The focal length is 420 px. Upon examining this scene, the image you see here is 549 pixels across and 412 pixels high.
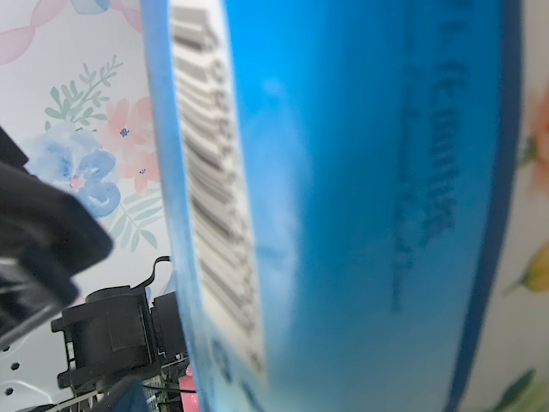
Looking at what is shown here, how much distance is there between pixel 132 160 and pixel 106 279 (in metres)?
0.196

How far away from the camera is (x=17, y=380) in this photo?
439 mm

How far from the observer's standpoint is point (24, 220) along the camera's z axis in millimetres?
92

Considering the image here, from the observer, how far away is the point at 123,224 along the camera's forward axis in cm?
78.4

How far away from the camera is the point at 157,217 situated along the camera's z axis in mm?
800

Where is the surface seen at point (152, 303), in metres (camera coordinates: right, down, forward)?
(-0.133, 0.102, 0.541)

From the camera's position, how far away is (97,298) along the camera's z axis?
488 mm

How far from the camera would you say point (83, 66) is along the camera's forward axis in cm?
69.0

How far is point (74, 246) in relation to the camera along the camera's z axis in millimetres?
95

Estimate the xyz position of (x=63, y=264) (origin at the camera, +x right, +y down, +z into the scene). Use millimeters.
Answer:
(-40, 10, 96)

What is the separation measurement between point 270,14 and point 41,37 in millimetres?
725

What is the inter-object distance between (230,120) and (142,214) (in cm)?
76.6

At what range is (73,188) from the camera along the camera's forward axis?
740 millimetres

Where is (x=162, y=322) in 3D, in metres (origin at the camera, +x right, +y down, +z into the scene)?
(-0.114, 0.115, 0.507)

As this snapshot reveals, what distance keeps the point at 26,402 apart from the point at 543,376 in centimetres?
47.3

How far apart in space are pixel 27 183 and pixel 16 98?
66.9 cm

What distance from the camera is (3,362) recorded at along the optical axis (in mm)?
436
